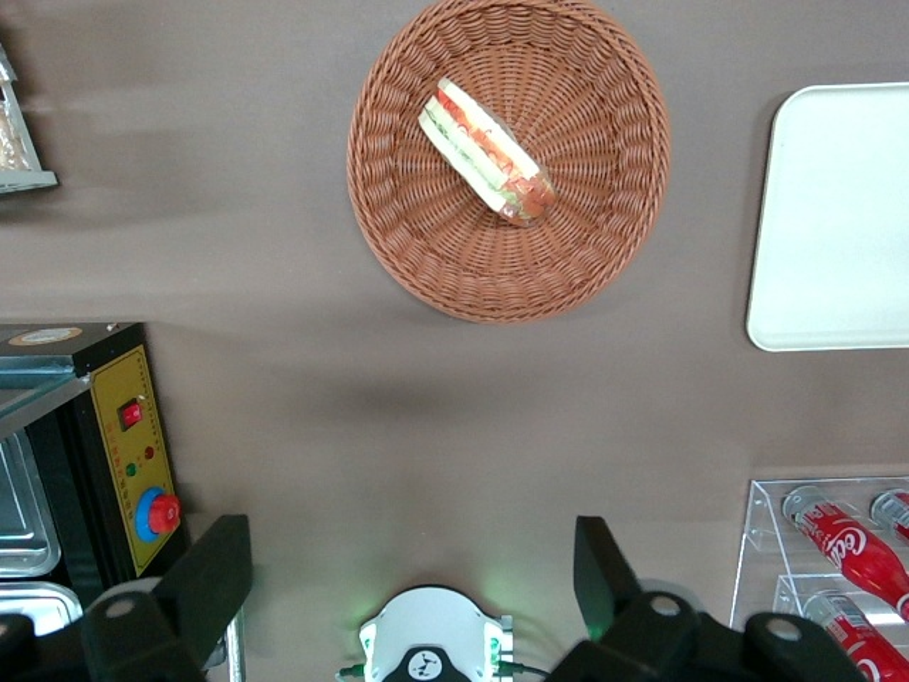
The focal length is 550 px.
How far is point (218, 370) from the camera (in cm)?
62.6
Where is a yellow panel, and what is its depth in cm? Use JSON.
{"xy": [135, 463], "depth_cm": 58.4}
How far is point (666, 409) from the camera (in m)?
0.636
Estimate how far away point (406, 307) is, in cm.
60.0
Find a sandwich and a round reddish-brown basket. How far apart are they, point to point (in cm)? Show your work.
Sandwich: at (486, 151), depth ≈ 45.3 cm
Round reddish-brown basket: at (428, 240), depth ≈ 56.5 cm
Offset across the image ≈ 7.5 cm
Depth offset = 56.5 - 45.3 = 11.2 cm
Total distance = √(offset across the image² + depth offset²) = √(7.5² + 11.2²) = 13.5 cm
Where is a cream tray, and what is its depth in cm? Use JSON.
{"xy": [837, 215], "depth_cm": 56.4}
